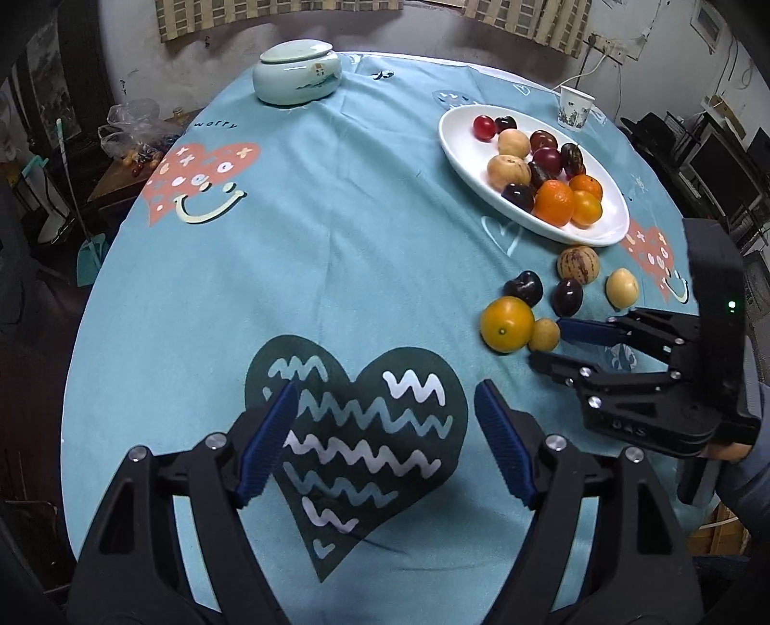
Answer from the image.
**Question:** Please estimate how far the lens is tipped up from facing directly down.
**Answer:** 26°

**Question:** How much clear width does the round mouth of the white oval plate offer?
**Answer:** 24.4cm

